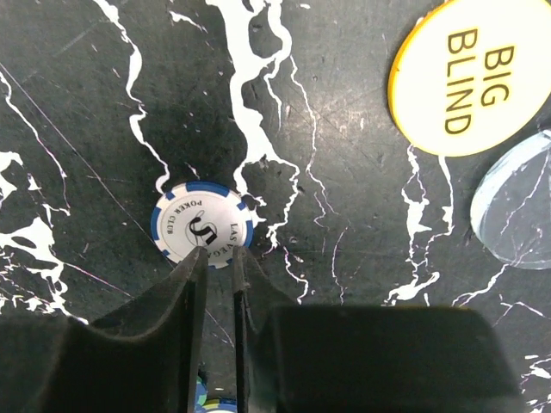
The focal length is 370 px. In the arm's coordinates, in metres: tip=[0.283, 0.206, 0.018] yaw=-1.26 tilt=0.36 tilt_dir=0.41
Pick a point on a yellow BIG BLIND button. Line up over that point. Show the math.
Yellow BIG BLIND button: at (476, 68)
Spot straight below the gripper: (217, 253)
Gap right in the image ≈ 0.080 m
Gap up in the image ≈ 0.071 m
Image right, in the arm's axes = (cos(yaw), sin(yaw)) = (cos(-1.26), sin(-1.26)) = (0.306, -0.952)
Image up, in the arm's axes = (-sin(yaw), cos(yaw)) = (0.952, 0.306)
Move = gap right * image right + gap up * image up = 0.080 * (0.306, -0.952) + 0.071 * (0.952, 0.306) = (0.092, -0.054) m
Goal = tip + move = (0.283, 0.206) + (0.092, -0.054) = (0.375, 0.152) m
Length of the move = sqrt(0.092^2 + (-0.054)^2) = 0.107 m
Lined up to begin with (within 0.02 m)? 0.107 >= 0.02, so no
